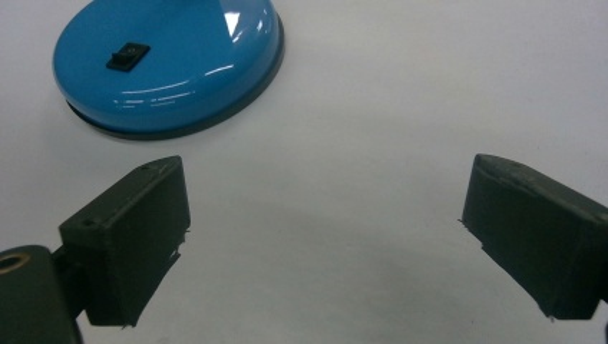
extra camera distance the surface at (590, 30) compared to the surface at (146, 129) ... 2.7 cm
closer to camera (the surface at (488, 75) vs the surface at (342, 321)) ... the surface at (342, 321)
camera depth of the surface at (575, 30) ... 19.5 cm
the surface at (590, 30) / the surface at (488, 75) distance ... 7.9 cm
the surface at (311, 217) camera depth ... 14.1 cm
the surface at (584, 112) range from camera ... 16.2 cm
estimated 3D distance, the surface at (311, 217) to the surface at (584, 112) ... 15.3 cm
